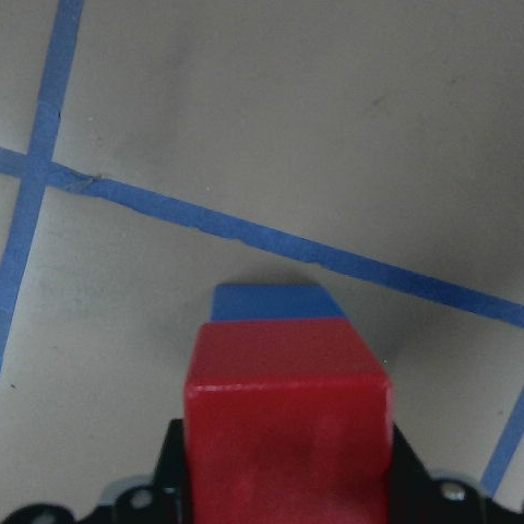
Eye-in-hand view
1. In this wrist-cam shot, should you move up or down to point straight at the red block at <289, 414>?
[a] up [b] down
[a]
